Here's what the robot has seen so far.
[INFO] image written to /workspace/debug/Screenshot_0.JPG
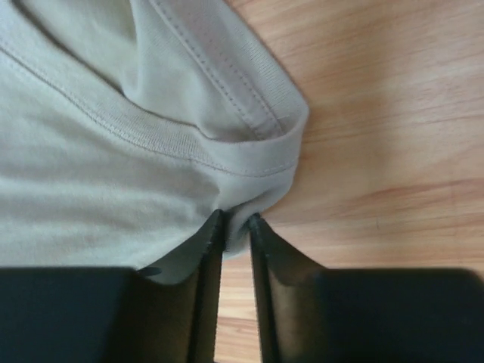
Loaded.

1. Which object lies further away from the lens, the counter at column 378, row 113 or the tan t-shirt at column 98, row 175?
The tan t-shirt
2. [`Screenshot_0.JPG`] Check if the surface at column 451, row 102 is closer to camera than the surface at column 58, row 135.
Yes
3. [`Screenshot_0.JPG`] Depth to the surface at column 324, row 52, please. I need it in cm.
About 10.2cm
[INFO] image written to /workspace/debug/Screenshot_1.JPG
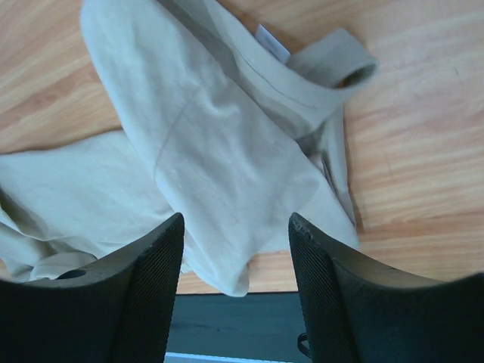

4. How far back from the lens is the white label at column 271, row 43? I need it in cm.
About 19.0cm
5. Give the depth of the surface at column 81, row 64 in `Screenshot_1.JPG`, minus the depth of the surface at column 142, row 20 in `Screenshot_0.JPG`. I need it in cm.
14.0cm
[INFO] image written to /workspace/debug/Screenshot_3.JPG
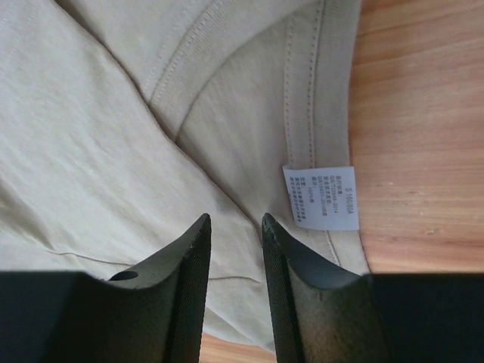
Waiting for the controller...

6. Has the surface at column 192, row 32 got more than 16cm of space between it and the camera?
No
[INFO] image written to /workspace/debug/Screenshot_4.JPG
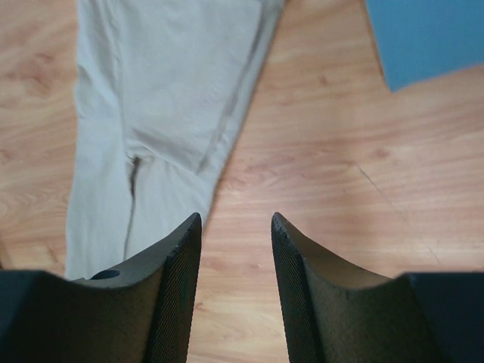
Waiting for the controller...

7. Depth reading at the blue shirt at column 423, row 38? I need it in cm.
About 20.4cm
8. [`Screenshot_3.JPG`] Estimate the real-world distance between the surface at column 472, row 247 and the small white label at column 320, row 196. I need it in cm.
About 7.2cm
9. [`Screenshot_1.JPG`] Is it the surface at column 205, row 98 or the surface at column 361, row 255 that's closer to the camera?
The surface at column 361, row 255
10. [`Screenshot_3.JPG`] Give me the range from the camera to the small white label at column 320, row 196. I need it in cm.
About 12.9cm
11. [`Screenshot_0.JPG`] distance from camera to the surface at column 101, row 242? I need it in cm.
About 17.7cm
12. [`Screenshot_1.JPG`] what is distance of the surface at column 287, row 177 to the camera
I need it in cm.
About 20.9cm
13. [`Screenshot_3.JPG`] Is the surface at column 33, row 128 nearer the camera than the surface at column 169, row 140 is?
No
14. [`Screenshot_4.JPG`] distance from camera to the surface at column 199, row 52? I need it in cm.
About 30.2cm
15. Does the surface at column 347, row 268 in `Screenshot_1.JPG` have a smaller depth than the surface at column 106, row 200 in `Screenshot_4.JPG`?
Yes
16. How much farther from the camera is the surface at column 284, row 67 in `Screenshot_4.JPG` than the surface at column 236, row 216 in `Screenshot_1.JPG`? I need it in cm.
6.0cm
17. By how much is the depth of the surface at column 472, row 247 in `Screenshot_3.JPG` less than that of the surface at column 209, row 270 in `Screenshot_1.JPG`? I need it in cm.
12.1cm
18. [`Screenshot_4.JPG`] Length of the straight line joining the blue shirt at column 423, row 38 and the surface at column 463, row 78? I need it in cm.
About 5.2cm
